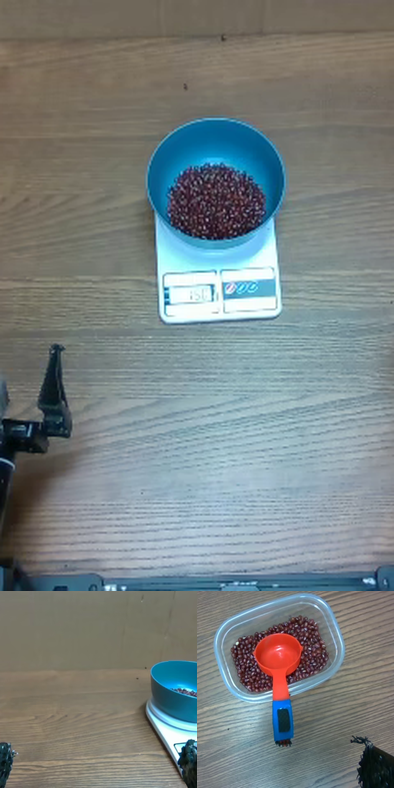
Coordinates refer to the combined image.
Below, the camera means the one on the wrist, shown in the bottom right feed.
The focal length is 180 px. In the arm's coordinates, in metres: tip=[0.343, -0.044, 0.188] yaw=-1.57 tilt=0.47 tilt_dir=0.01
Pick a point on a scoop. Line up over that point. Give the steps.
Scoop: pixel (278, 673)
Spot straight below the gripper: (277, 723)
Gap right in the picture ≈ 0.000 m
Gap up in the picture ≈ 0.060 m
Picture right, in the arm's axes = (cos(yaw), sin(yaw)) = (cos(-1.57), sin(-1.57)) = (0.001, -1.000)
Picture up, in the arm's axes = (-sin(yaw), cos(yaw)) = (1.000, 0.001)
Move = gap right * picture right + gap up * picture up = 0.000 * (0.001, -1.000) + 0.060 * (1.000, 0.001) = (0.060, 0.000) m
Goal = tip + move = (0.343, -0.044) + (0.060, 0.000) = (0.403, -0.044) m
Distance to move = sqrt(0.060^2 + 0.000^2) = 0.060 m
Lined up before moving (within 0.02 m)? 0.060 >= 0.02, so no
